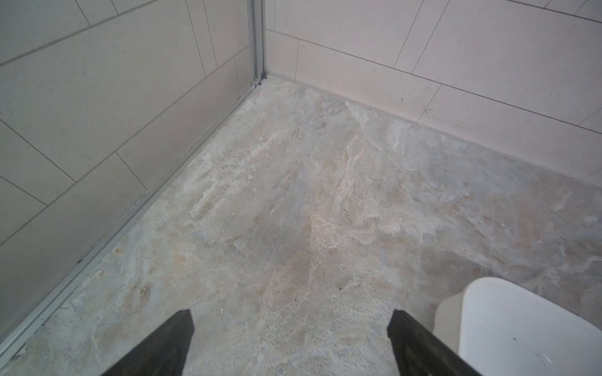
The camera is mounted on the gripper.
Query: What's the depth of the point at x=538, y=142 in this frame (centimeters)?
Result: Approximately 37.9 cm
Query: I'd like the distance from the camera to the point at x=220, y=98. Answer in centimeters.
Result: Approximately 40.8 cm
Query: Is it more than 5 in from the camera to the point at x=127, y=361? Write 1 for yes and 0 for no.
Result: 0
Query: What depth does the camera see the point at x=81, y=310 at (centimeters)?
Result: Approximately 22.8 cm
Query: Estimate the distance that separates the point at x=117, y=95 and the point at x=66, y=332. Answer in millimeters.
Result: Approximately 249 mm
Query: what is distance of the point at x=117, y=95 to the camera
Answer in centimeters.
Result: Approximately 25.5 cm
